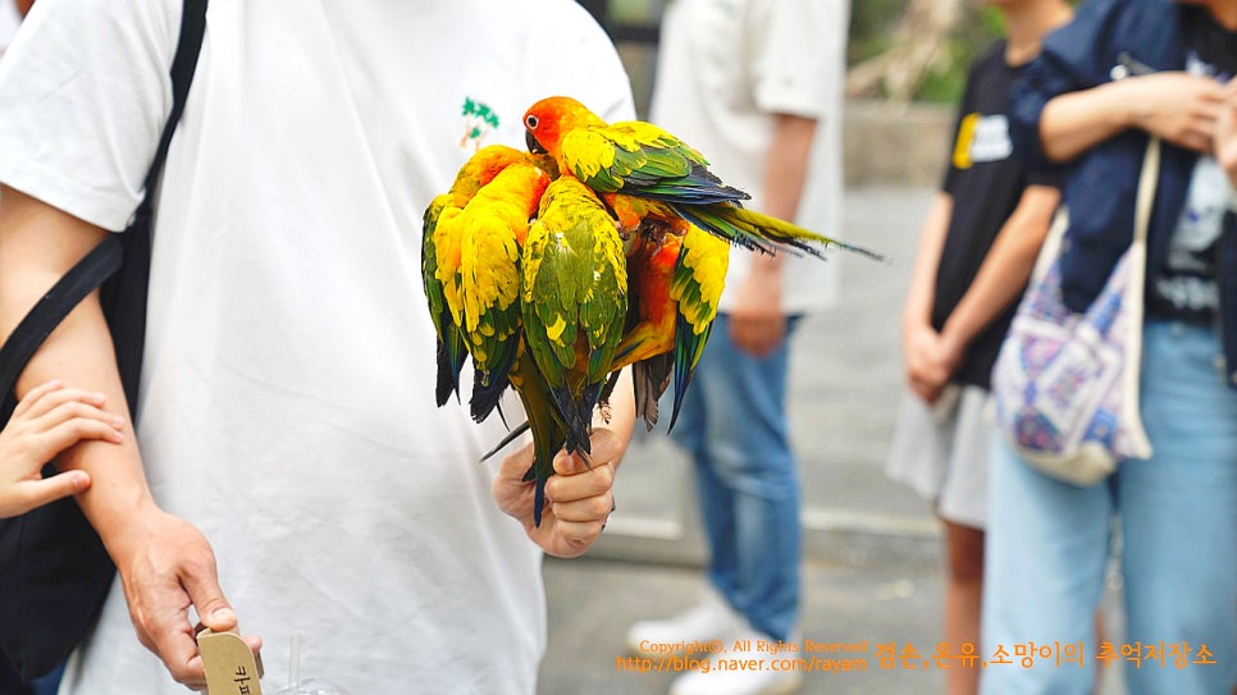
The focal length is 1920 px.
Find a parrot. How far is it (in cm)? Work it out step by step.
Position in the image: (657, 178)
Endpoints: (524, 117), (882, 260)
Size in the image = √((882 - 524)² + (260 - 117)²) = 386 px
Physical size ≈ 32.9 cm
Depth = focal length · physical size / size in the image = 1920 · 32.9 / 386 = 163.6 cm
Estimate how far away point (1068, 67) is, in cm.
276.8
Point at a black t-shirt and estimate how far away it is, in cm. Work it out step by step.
Position in the image: (981, 202)
Endpoints: (966, 382), (994, 46)
Size in the image = √((994 - 966)² + (382 - 46)²) = 337 px
Physical size ≈ 55.7 cm
Depth = focal length · physical size / size in the image = 1920 · 55.7 / 337 = 317.3 cm
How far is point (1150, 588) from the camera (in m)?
2.63
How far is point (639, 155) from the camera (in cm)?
163.3
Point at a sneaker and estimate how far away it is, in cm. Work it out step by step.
Position in the image: (685, 626)
Endpoints: (628, 645), (738, 613)
Size in the image = √((738 - 628)² + (645 - 613)²) = 115 px
Physical size ≈ 22.8 cm
Depth = focal length · physical size / size in the image = 1920 · 22.8 / 115 = 380.7 cm
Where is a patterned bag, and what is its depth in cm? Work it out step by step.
Position in the image: (1077, 361)
Endpoints: (1051, 474), (1154, 138)
Size in the image = √((1154 - 1051)² + (474 - 138)²) = 351 px
Physical size ≈ 47.7 cm
Depth = focal length · physical size / size in the image = 1920 · 47.7 / 351 = 260.9 cm
